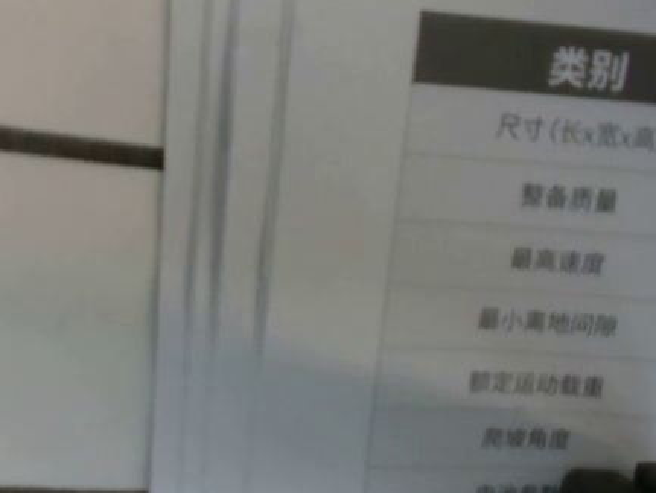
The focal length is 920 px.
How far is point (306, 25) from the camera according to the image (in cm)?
10.0

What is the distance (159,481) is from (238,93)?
0.05 metres

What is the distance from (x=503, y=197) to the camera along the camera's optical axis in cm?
10.6

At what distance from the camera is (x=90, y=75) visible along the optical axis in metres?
0.10

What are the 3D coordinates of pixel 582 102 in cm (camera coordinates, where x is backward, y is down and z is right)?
(-10.6, -1.6, 2.8)

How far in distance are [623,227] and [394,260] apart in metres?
0.03

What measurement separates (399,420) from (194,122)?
1.66 inches

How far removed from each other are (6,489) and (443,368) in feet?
0.17

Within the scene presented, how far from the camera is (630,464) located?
115 millimetres

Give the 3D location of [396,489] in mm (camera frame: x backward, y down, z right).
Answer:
(-110, 29, 8)

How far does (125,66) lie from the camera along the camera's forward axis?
10.1cm

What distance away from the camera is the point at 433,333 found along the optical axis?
0.353 feet

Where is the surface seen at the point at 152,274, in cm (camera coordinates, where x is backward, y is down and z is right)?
(-10.5, 0.3, -2.0)

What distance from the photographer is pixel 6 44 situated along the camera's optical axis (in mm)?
97

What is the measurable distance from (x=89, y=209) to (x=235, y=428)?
31mm

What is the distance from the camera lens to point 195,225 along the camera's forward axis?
0.10 meters

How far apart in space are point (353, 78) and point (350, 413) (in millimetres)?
38

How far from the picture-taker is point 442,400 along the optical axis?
10.9cm
